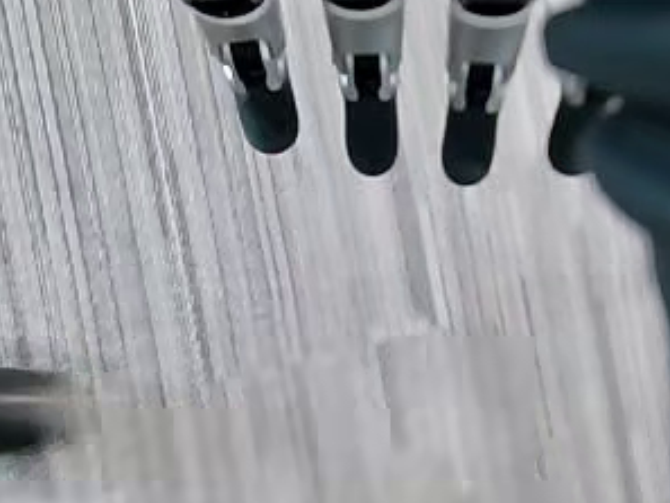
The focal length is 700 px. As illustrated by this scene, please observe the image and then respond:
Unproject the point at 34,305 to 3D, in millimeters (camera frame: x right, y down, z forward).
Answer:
(-221, 42, 594)

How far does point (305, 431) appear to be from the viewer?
2.189ft

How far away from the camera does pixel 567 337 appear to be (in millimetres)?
822

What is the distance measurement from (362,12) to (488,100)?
0.119ft

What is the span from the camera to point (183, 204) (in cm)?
65.5

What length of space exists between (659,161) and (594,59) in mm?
11

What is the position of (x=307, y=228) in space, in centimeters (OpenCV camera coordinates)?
(-2.4, -2.2, 70.1)

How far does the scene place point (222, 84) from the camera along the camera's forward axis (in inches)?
26.99

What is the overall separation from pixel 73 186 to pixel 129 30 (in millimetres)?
146

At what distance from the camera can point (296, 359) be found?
67.5 cm

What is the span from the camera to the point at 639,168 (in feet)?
0.194

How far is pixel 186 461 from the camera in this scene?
2.037 ft

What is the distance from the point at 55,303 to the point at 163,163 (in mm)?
144

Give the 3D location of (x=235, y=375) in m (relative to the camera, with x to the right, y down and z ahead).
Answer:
(-0.084, 0.110, 0.649)

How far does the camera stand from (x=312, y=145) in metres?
0.715

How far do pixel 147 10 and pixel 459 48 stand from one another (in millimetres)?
582

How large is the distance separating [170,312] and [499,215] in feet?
1.240

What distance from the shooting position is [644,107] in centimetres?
5.8
